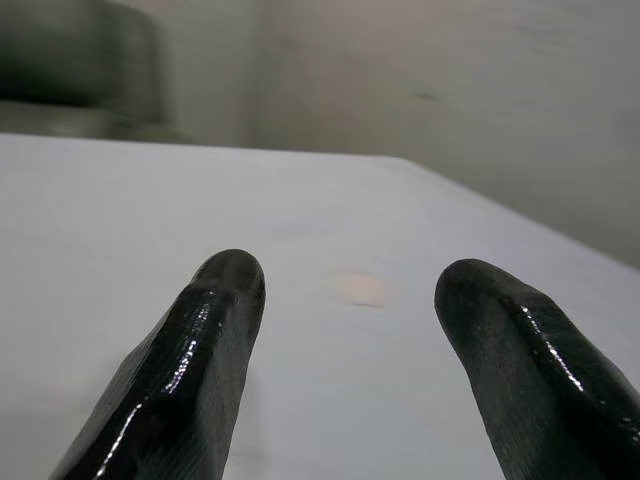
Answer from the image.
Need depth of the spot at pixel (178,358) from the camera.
Roughly 6.0 cm.

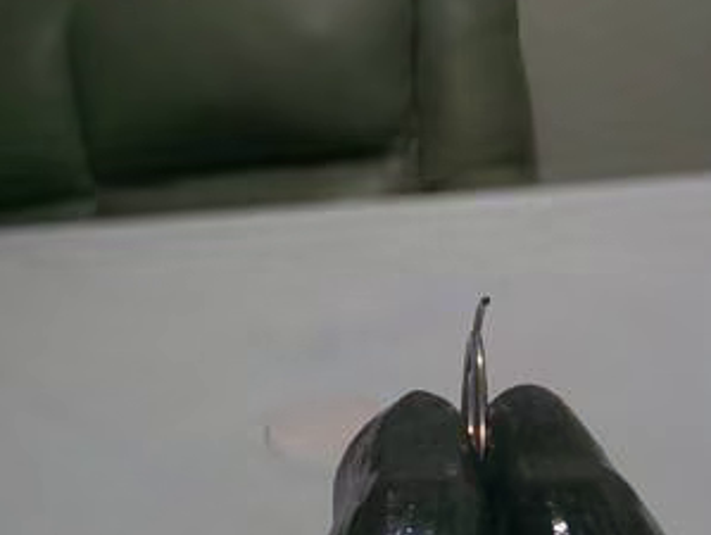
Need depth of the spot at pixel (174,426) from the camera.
Roughly 41.9 cm.

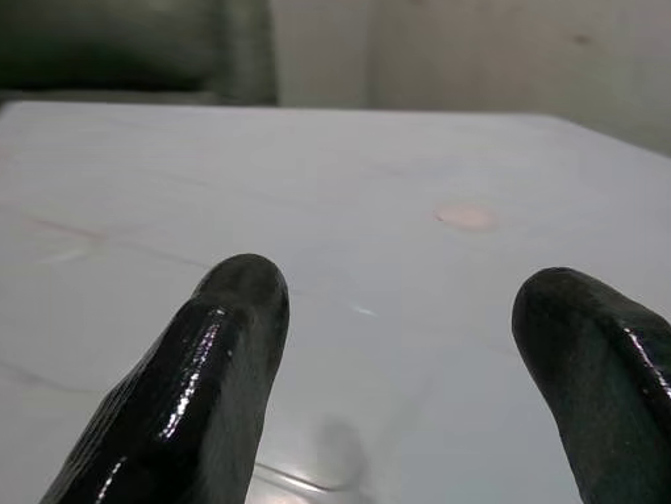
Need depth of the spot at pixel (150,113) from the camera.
Roughly 82.5 cm.

